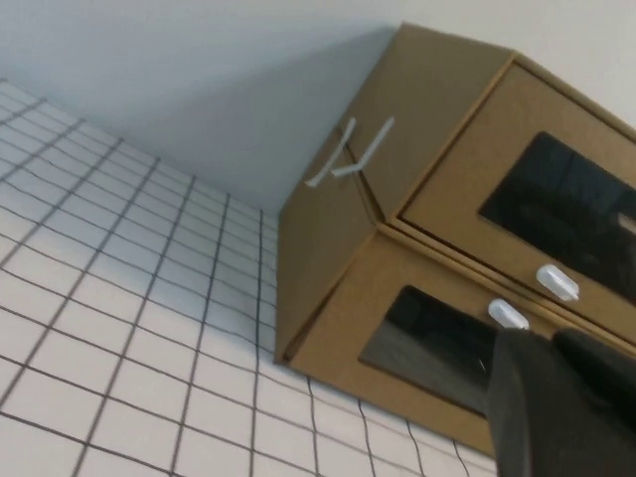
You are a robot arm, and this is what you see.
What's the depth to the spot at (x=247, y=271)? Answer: I'd estimate 58.8 centimeters.
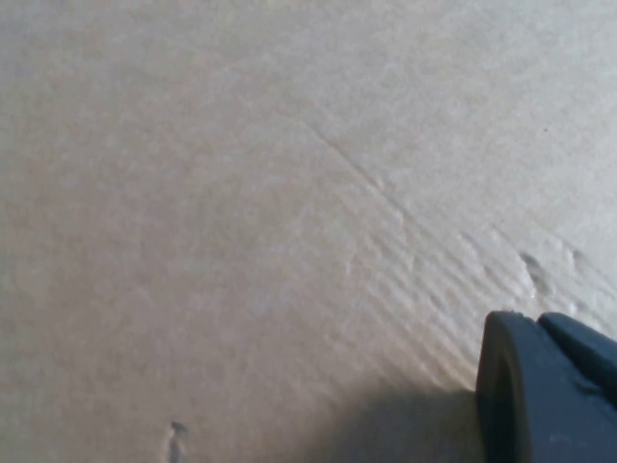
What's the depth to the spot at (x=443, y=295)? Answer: I'd estimate 13.2 centimeters.
